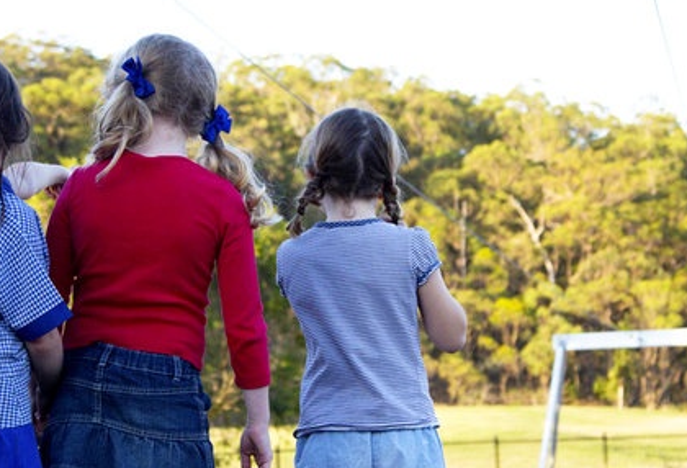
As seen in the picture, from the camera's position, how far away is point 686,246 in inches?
2142

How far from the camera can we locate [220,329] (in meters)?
20.3

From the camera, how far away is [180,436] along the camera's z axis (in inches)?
147

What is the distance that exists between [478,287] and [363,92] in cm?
769

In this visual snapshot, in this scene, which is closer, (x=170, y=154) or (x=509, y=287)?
(x=170, y=154)

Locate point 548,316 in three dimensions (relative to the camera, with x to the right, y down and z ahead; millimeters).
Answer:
(6817, 2741, 53623)

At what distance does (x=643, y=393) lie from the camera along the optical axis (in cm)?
5618

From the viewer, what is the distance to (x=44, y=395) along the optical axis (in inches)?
150

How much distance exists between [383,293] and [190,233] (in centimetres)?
51

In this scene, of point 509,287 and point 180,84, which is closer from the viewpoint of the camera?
point 180,84

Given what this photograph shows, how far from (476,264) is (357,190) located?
2054 inches

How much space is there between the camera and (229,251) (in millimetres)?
3786

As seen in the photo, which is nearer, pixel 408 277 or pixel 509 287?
pixel 408 277

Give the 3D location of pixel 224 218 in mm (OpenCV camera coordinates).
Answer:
(-275, -35, 3817)

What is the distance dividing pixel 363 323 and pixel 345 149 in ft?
1.43

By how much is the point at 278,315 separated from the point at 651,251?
34446 mm

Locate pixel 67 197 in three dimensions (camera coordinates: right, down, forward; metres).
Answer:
(-0.65, -0.09, 3.90)

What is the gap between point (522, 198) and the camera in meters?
57.3

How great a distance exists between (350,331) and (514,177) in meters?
52.8

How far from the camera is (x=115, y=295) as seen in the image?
3761 mm

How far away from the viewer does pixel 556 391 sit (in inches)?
920
